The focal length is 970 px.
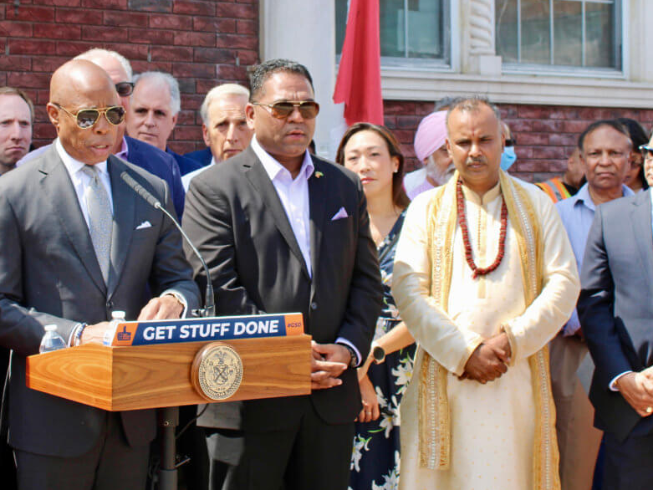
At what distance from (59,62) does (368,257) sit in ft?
10.5

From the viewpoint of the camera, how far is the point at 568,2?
8454 millimetres

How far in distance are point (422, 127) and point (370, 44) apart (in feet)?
2.73

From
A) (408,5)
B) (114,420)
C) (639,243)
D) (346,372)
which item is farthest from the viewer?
(408,5)

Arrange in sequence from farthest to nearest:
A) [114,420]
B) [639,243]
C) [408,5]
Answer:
[408,5] → [639,243] → [114,420]

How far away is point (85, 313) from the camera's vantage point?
3.09m

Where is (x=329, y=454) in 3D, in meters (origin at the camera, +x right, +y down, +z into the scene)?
(0.01, 0.75, 3.55)

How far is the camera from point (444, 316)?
4063 mm

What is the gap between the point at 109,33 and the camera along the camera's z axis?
632 centimetres

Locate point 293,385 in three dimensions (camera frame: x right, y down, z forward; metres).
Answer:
(-0.10, 0.41, 2.87)

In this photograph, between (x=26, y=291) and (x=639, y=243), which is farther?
(x=639, y=243)

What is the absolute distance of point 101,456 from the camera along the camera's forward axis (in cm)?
308

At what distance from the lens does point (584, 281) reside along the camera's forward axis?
4.51m

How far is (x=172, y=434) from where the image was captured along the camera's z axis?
9.43ft

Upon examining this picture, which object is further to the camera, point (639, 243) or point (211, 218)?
point (639, 243)

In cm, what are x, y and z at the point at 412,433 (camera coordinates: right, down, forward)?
(36, 80, 422)

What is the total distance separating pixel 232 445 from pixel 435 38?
5.09 metres

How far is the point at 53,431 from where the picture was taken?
2996 millimetres

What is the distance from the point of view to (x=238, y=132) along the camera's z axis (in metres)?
4.95

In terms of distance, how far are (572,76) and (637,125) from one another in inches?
96.6

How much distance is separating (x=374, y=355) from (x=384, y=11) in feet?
13.7

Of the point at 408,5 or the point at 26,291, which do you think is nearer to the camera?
the point at 26,291

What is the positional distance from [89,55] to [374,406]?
231 centimetres
